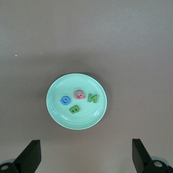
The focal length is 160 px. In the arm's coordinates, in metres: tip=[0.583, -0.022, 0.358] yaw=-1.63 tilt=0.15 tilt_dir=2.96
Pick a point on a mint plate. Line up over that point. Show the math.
Mint plate: pixel (59, 111)
Where the gripper would land: (94, 75)
Gap right in the picture ≈ -0.121 m
Gap up in the picture ≈ -0.125 m
Picture right, in the arm's axes = (cos(yaw), sin(yaw)) = (cos(-1.63), sin(-1.63)) = (-0.059, -0.998)
Picture up, in the arm's axes = (-sin(yaw), cos(yaw)) = (0.998, -0.059)
Move = gap right · picture right + gap up · picture up = -0.121 · (-0.059, -0.998) + (-0.125) · (0.998, -0.059) = (-0.118, 0.128) m
Goal = tip + move = (0.583, -0.022) + (-0.118, 0.128) = (0.465, 0.106) m
Length of the move = √((-0.118)² + 0.128²) = 0.174 m
Lined up to begin with (within 0.02 m)? 0.174 ≥ 0.02, so no
